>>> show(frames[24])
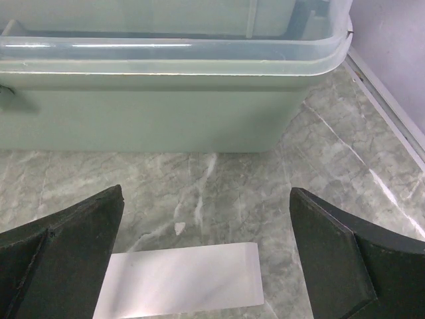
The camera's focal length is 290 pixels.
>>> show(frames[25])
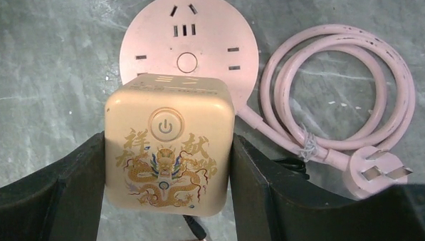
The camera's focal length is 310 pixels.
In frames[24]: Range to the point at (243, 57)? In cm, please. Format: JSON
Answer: {"estimate_cm": 12.7}
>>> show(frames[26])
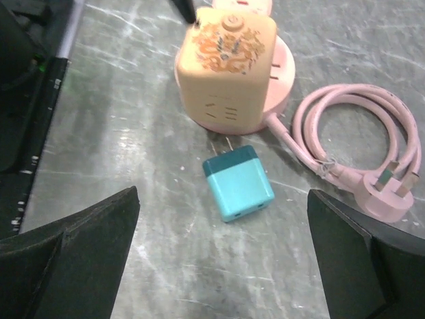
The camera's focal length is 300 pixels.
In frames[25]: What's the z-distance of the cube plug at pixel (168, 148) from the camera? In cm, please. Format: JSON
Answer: {"estimate_cm": 13.2}
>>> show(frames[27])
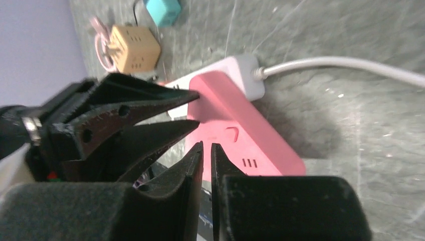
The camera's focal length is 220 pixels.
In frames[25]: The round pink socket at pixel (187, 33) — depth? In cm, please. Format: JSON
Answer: {"estimate_cm": 21.5}
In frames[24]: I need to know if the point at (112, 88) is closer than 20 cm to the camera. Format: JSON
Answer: {"estimate": true}
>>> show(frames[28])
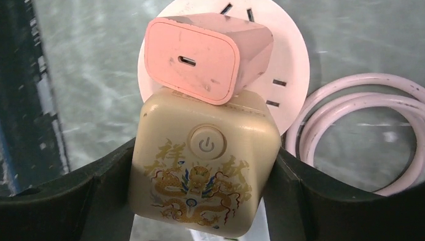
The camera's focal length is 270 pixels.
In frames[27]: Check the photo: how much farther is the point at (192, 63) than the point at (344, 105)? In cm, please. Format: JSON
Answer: {"estimate_cm": 12.8}
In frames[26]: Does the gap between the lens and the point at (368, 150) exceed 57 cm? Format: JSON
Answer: {"estimate": false}
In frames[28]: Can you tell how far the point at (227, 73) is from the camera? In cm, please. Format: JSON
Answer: {"estimate_cm": 9.5}
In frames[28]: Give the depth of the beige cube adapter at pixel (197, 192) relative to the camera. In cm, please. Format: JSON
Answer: {"estimate_cm": 10.9}
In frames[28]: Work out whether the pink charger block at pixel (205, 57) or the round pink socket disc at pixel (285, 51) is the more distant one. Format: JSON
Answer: {"estimate": "round pink socket disc"}
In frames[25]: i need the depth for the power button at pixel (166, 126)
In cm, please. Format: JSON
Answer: {"estimate_cm": 13.0}
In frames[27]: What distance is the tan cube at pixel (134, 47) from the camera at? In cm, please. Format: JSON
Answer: {"estimate_cm": 31.9}
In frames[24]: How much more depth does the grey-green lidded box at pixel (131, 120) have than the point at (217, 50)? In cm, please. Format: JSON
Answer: {"estimate_cm": 5.0}
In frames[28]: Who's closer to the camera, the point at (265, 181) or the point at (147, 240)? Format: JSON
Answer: {"estimate": "point at (265, 181)"}
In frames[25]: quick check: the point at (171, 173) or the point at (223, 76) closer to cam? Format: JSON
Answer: {"estimate": "point at (171, 173)"}
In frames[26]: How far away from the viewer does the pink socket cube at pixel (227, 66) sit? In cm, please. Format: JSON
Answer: {"estimate_cm": 17.5}
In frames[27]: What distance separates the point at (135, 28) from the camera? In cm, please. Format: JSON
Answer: {"estimate_cm": 34.1}
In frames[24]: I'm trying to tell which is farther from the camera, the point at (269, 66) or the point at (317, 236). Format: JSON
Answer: {"estimate": "point at (269, 66)"}
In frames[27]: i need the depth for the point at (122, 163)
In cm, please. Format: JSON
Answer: {"estimate_cm": 16.6}
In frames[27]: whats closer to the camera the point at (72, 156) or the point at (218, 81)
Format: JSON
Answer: {"estimate": "point at (72, 156)"}
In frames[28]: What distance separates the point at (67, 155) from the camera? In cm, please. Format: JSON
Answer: {"estimate_cm": 23.7}
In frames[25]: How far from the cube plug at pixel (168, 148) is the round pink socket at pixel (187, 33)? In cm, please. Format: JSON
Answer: {"estimate_cm": 11.0}
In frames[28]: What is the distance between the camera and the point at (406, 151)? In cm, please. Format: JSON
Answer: {"estimate_cm": 17.9}
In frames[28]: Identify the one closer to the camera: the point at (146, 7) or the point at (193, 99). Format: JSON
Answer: {"estimate": "point at (193, 99)"}
